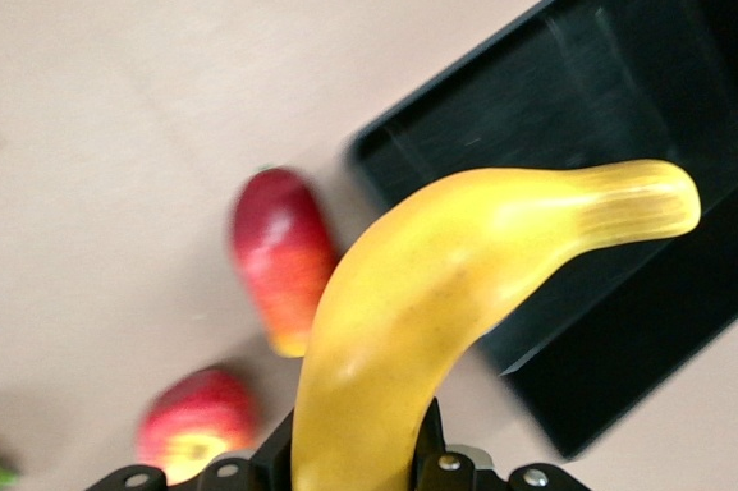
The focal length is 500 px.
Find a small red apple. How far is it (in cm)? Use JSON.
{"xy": [202, 418], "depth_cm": 29.3}
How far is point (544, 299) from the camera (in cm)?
40.1
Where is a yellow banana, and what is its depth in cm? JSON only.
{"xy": [458, 255], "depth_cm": 10.6}
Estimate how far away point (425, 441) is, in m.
0.130
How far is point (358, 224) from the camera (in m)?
0.354
